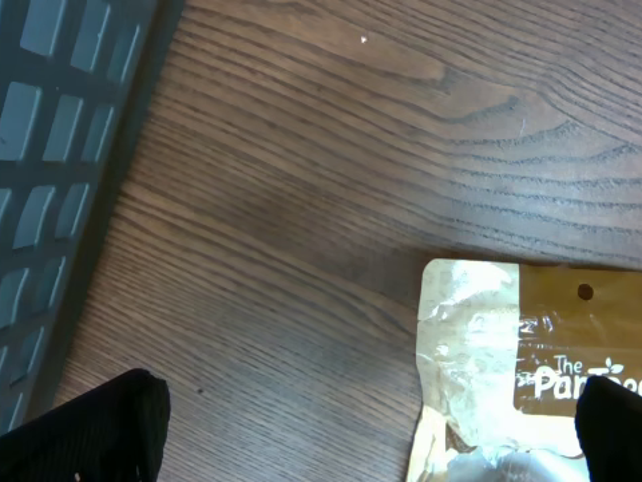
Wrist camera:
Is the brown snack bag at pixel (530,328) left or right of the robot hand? right
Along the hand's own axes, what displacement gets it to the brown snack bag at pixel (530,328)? right by 7.3 centimeters, down by 4.6 centimeters, forward by 8.4 centimeters
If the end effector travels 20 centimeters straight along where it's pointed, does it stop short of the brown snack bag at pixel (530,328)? no
